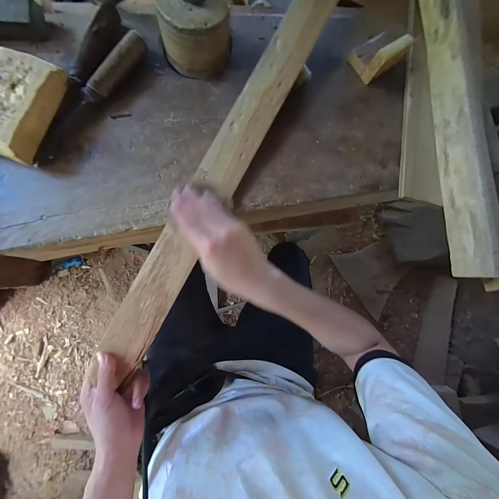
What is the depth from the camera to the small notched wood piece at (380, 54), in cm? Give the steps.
Opposite edges: (356, 72), (408, 33)
True size across the view ≈ 11.3 cm
Size in pixels = √((408 - 356)² + (72 - 33)²) = 65 px
Focal length ≈ 220 px
Depth = focal length · true size / size in pixels = 220 · 11.3 / 65 = 38.2 cm
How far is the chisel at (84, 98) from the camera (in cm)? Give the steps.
Opposite edges: (142, 37), (34, 165)
True size across the view ≈ 23.7 cm
Size in pixels = √((142 - 34)² + (165 - 37)²) = 167 px
Depth = focal length · true size / size in pixels = 220 · 23.7 / 167 = 31.2 cm
